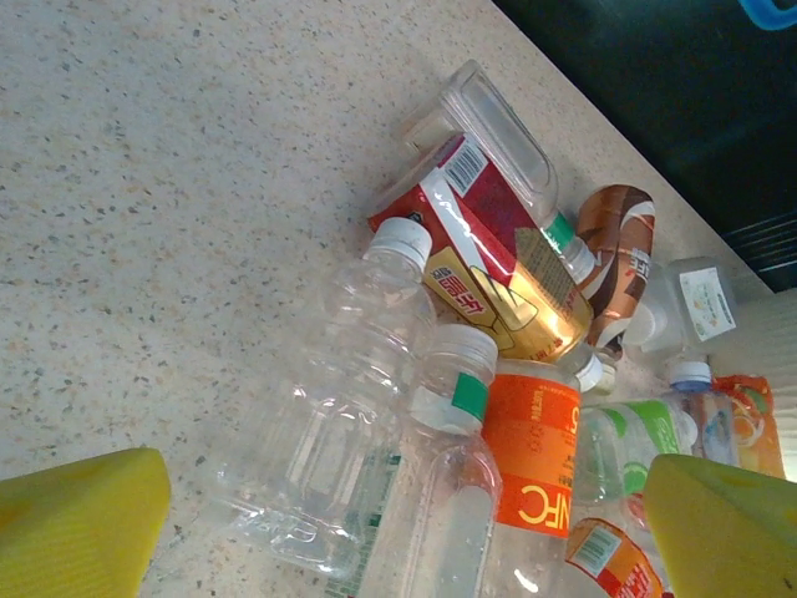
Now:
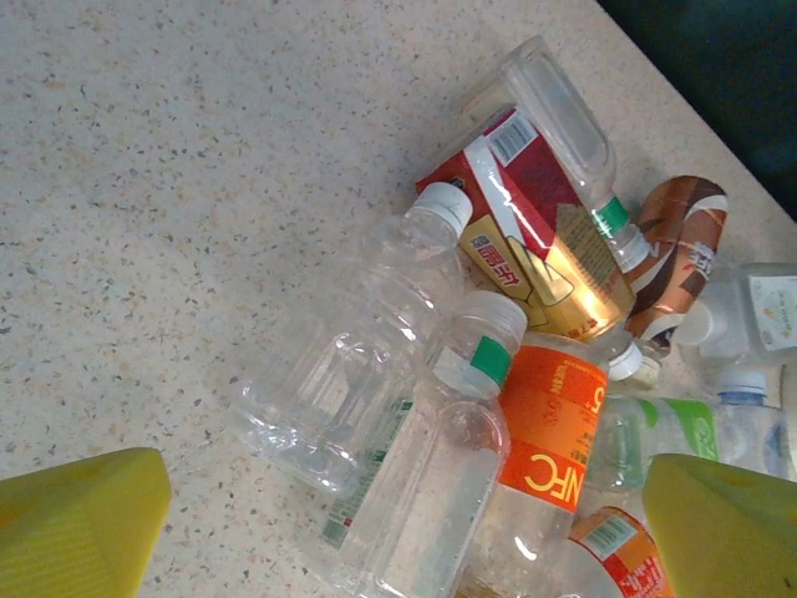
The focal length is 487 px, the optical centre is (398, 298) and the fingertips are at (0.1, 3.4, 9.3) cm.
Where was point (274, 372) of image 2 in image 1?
[247, 446]
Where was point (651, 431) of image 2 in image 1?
[622, 440]
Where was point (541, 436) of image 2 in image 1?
[528, 467]
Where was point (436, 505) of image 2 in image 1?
[441, 563]
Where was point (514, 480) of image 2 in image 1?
[510, 516]
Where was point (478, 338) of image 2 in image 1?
[455, 375]
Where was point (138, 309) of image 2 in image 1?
[78, 399]
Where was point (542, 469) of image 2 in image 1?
[534, 500]
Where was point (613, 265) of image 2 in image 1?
[570, 283]
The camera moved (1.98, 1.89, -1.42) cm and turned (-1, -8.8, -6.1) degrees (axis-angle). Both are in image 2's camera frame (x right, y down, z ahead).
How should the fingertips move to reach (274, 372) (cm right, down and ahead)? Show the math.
Match in image 1: (247, 446)
Lens distortion: small
With the camera's turn undone = (247, 446) rotated by (1, 8.8, 6.1) degrees = (313, 419)
Parallax in y = 419 - 372 = 47 px
Pixels from centre = 419 - 298 = 121 px
Depth = (focal length × move down - pixels from centre × move ahead) / parallax = (487 × 1.89 - 121 × (-1.42)) / 47 = (920.43 - (-171.82)) / 47 = 1092.25 / 47 = 23.2 cm
Right of the camera = (x - centre x) × depth / focal length = (274 - 398) × 23.2 / 487 = -5.9 cm
Down from the camera = (y - centre y) × depth / focal length = (372 - 298) × 23.2 / 487 = 3.5 cm
From the fingertips = (right, down, depth) - fingertips = (-5.9, 3.5, 23.2) - (0.1, 3.4, 9.3) = (-6.0, 0.1, 13.9) cm
Would the fingertips close on that exact spot? no
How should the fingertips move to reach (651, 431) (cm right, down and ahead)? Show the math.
Match in image 1: (622, 440)
Lens distortion: small
With the camera's turn undone = (622, 440) rotated by (1, 8.8, 6.1) degrees = (701, 472)
Parallax in x = 701 - 651 = 50 px
Pixels from centre = 701 - 398 = 303 px
Depth = (focal length × move right - pixels from centre × move ahead) / parallax = (487 × 1.98 - 303 × (-1.42)) / 50 = (964.26 - (-430.26)) / 50 = 1394.52 / 50 = 27.9 cm
Right of the camera ≈ 14.8 cm
Down from the camera ≈ 7.7 cm
From the fingertips = (right, down, depth) - fingertips = (14.8, 7.7, 27.9) - (0.1, 3.4, 9.3) = (14.7, 4.3, 18.6) cm
Would the fingertips close on that exact spot? no
